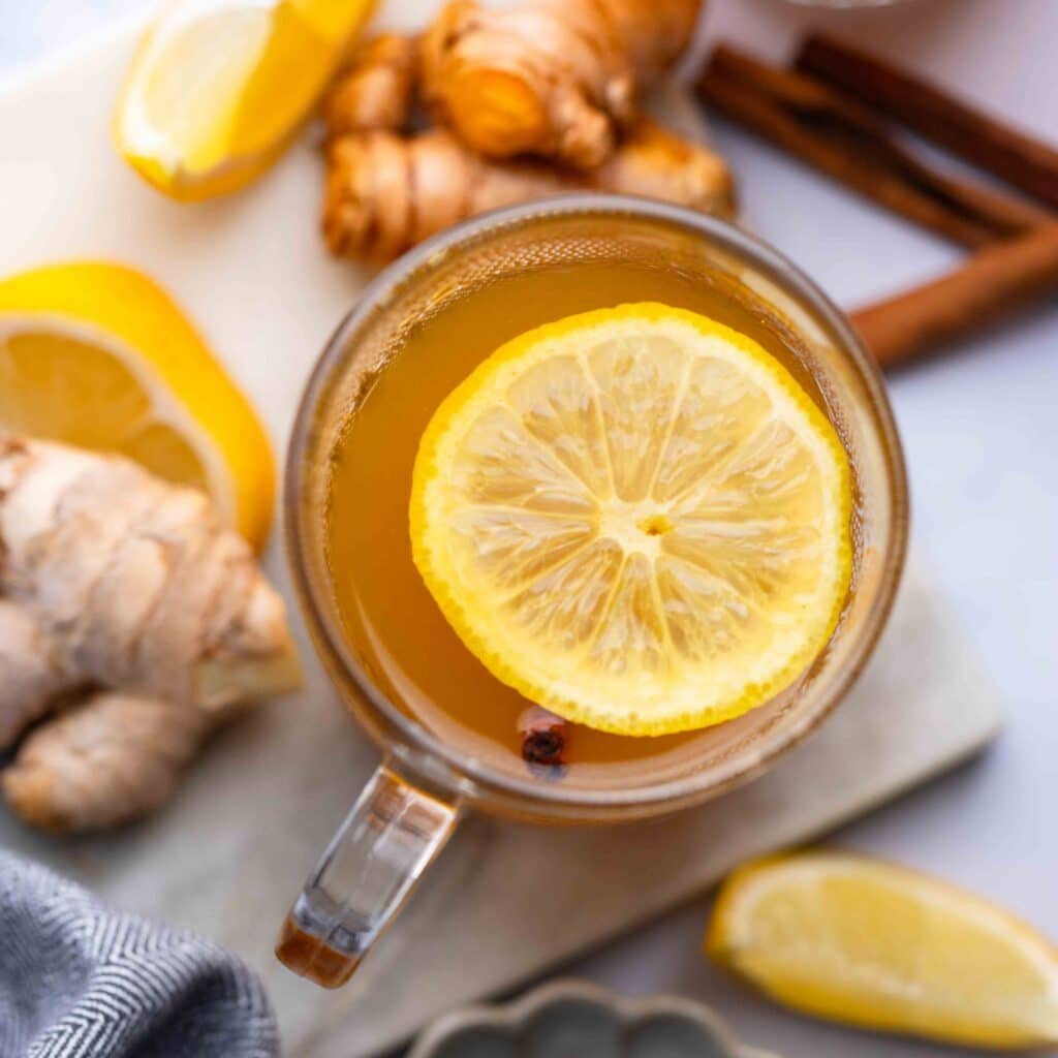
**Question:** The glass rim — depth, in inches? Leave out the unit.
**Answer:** 11.7

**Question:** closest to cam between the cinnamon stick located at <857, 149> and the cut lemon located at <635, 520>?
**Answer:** cut lemon

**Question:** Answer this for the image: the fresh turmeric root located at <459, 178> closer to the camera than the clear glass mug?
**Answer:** No

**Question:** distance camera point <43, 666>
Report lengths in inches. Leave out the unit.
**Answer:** 13.7

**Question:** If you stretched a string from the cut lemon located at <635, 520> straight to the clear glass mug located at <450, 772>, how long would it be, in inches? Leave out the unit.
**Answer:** 1.7

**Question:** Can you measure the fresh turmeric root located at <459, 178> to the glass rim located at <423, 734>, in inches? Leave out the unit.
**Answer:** 4.1

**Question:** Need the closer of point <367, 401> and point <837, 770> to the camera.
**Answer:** point <367, 401>

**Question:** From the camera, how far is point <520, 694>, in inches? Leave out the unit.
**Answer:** 12.1

